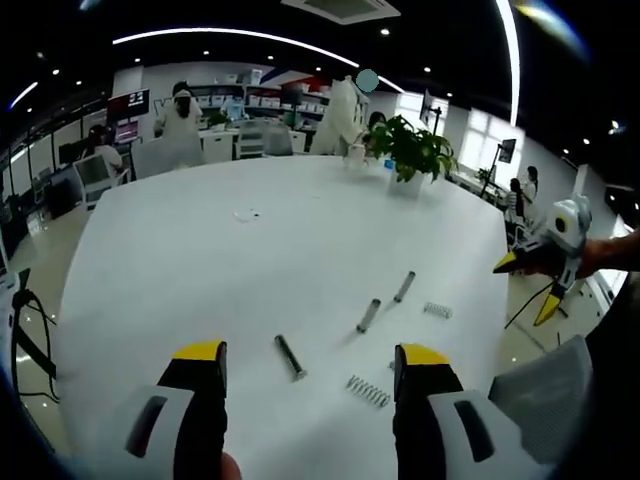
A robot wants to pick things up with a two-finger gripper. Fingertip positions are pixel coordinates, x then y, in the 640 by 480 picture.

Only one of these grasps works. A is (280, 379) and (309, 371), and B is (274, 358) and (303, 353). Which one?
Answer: B

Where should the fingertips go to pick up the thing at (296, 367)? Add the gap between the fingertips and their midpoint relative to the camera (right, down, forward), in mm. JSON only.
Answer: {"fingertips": [[277, 359], [299, 349]], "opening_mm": 30, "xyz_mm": [-30, 123, 223]}

